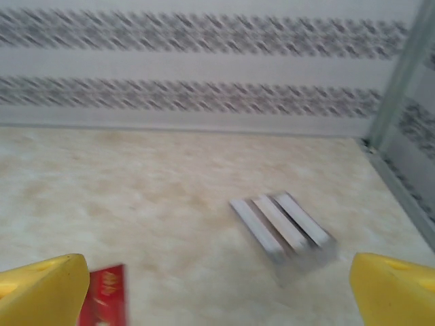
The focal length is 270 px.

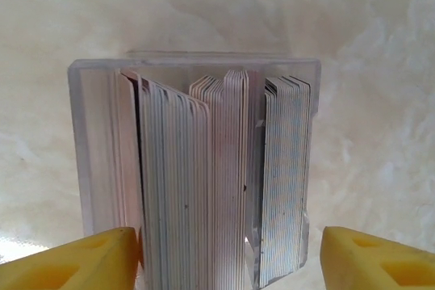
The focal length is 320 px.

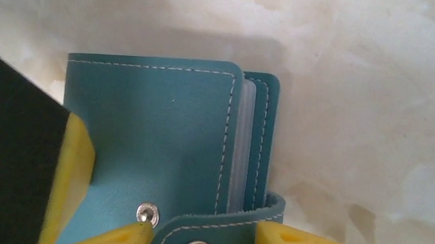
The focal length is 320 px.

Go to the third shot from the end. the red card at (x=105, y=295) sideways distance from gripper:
left 13 cm
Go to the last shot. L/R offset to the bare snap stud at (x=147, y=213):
left 2 cm
